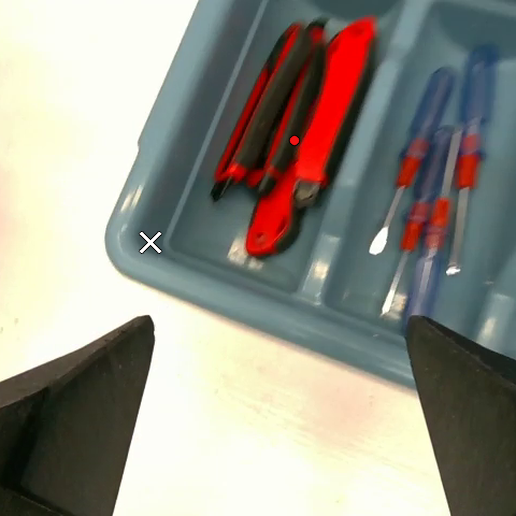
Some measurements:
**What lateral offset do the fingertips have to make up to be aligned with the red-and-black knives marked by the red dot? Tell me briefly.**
1.2 centimeters right, roughly.

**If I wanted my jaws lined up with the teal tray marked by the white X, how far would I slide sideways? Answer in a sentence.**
That's 8.7 centimeters left.

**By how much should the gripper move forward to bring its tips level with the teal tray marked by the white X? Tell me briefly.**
Still 11.8 centimeters.

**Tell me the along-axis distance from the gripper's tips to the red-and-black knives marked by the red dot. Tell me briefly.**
Around 20.1 centimeters forward.

